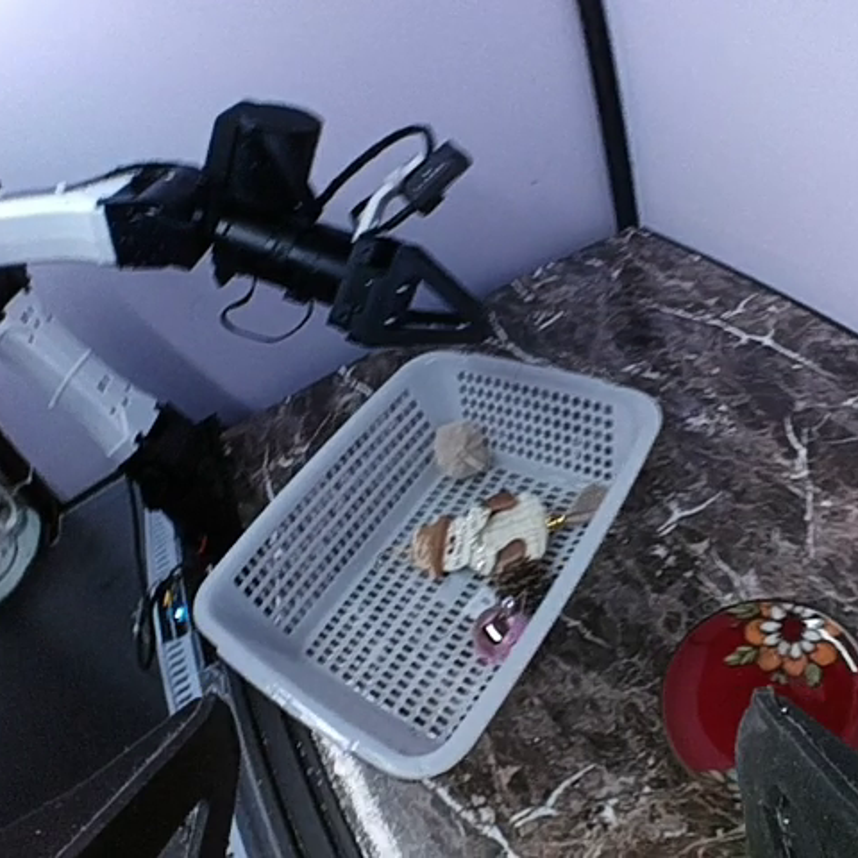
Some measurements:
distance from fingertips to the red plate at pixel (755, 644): 390 mm.
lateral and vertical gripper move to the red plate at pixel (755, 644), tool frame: Right 200 mm / down 234 mm.
